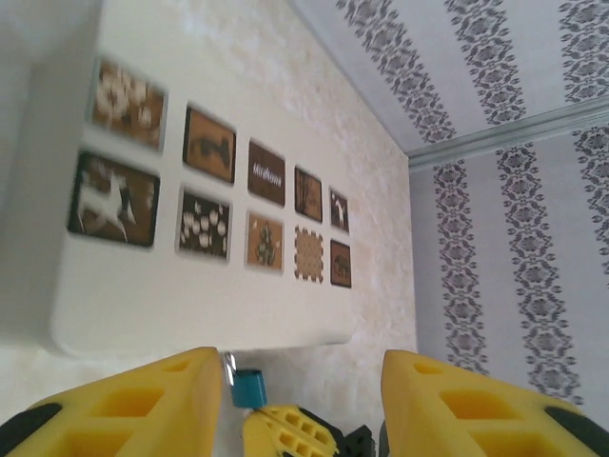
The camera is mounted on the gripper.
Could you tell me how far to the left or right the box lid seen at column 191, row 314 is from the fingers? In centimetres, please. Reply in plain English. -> The lateral move that lines the hand up with the box lid seen at column 191, row 314 is 6 centimetres to the left.
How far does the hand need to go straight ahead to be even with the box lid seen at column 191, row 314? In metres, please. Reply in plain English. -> Ignoring sideways offset, the box lid seen at column 191, row 314 is ahead of the fingertips along the tool axis by 0.08 metres.
